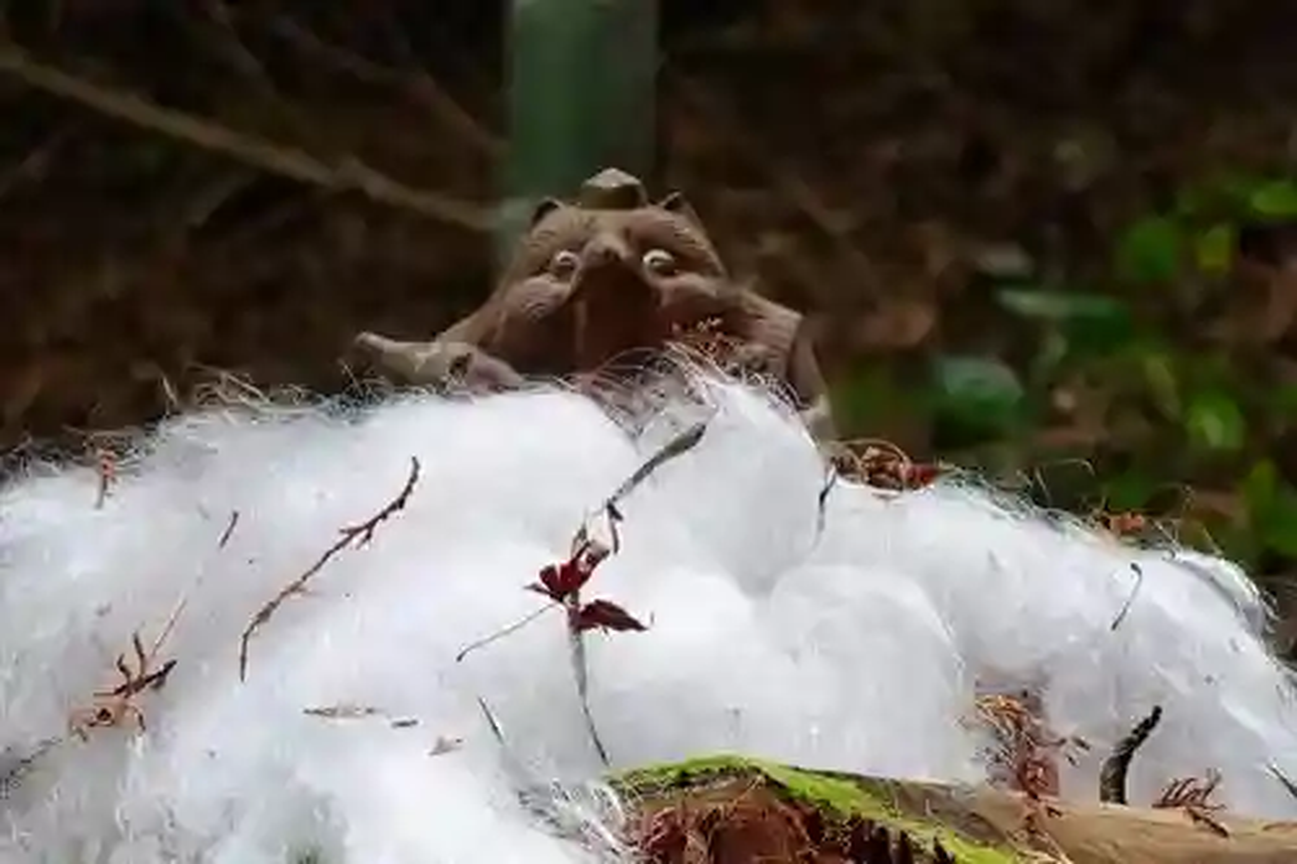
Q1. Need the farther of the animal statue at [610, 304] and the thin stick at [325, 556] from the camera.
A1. the animal statue

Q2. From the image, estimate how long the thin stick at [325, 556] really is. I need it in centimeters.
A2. 7.5 centimeters

